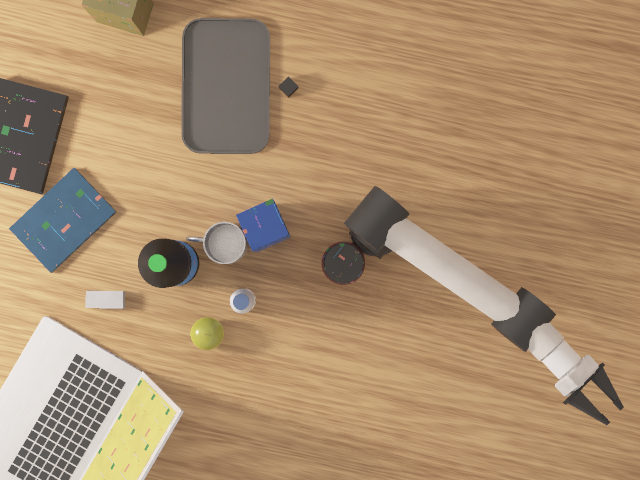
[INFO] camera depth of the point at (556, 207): 2.44 m
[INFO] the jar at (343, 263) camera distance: 2.29 m
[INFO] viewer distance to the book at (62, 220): 2.42 m
